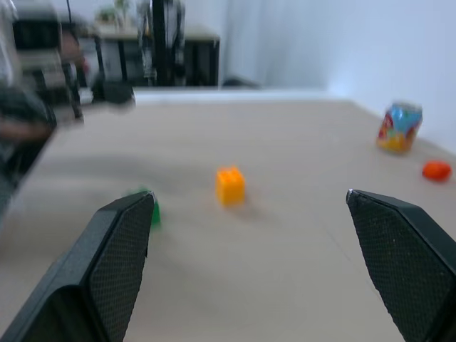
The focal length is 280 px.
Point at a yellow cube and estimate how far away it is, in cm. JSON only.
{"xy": [231, 186], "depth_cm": 34.2}
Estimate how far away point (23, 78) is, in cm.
26.2
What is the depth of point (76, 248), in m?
0.064
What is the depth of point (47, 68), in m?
0.268
